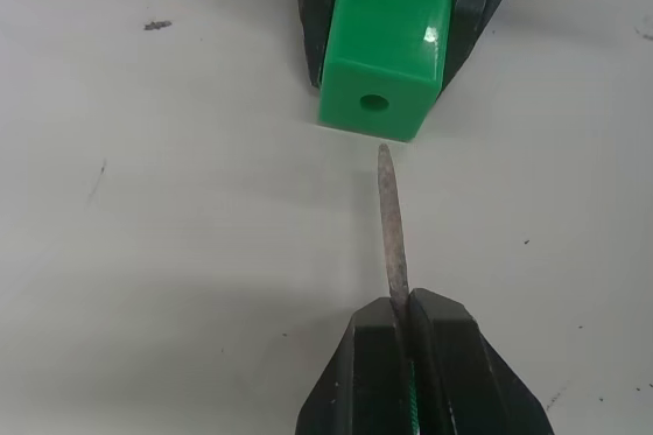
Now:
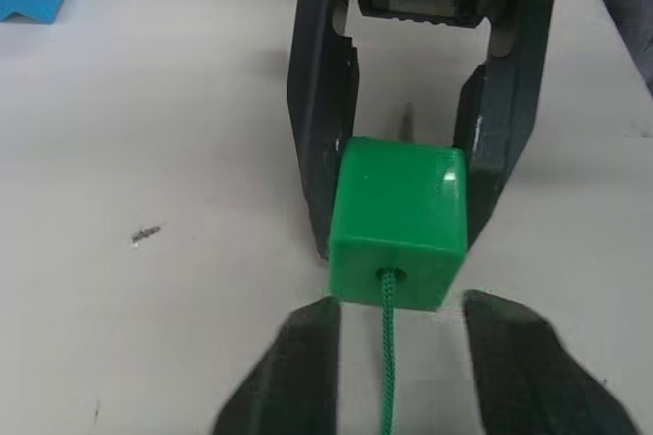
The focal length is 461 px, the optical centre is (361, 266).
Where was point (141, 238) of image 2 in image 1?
[153, 29]
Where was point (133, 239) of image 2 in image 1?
[145, 28]
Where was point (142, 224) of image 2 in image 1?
[154, 16]
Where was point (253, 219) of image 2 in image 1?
[258, 34]
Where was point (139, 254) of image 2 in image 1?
[148, 45]
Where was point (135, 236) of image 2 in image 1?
[147, 25]
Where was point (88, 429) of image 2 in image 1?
[93, 185]
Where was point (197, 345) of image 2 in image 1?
[193, 136]
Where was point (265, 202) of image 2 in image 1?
[272, 19]
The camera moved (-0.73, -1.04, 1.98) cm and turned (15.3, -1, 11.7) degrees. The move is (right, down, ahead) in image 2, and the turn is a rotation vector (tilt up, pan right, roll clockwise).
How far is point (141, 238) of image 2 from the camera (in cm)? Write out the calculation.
Match in image 1: (153, 29)
Lens distortion: small
Without the rotation = (153, 29) rotated by (-15.3, 1, -11.7) degrees = (151, 210)
Shift in y = 210 - 238 = -28 px
Pixels from centre = 210 - 266 = -56 px
Depth = (focal length * move down - pixels from centre * move ahead) / shift = (461 * (-1.04) - (-56) * 1.98) / (-28) = (-479.44 - (-110.88)) / (-28) = -368.56 / (-28) = 13.2 cm
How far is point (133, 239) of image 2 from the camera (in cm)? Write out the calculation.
Match in image 1: (145, 28)
Lens distortion: small
Without the rotation = (145, 28) rotated by (-15.3, 1, -11.7) degrees = (144, 210)
Shift in y = 210 - 239 = -29 px
Pixels from centre = 210 - 266 = -56 px
Depth = (focal length * move down - pixels from centre * move ahead) / shift = (461 * (-1.04) - (-56) * 1.98) / (-29) = (-479.44 - (-110.88)) / (-29) = -368.56 / (-29) = 12.7 cm
